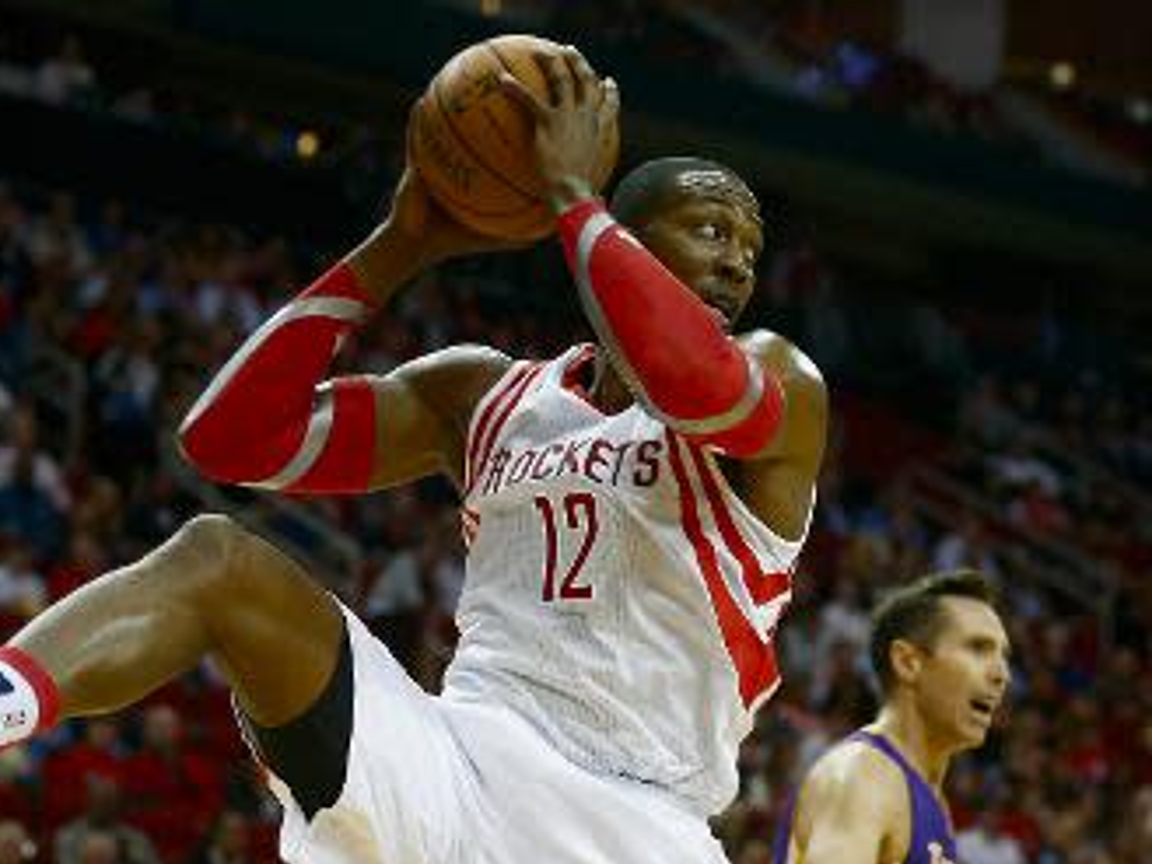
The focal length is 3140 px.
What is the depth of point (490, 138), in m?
5.211
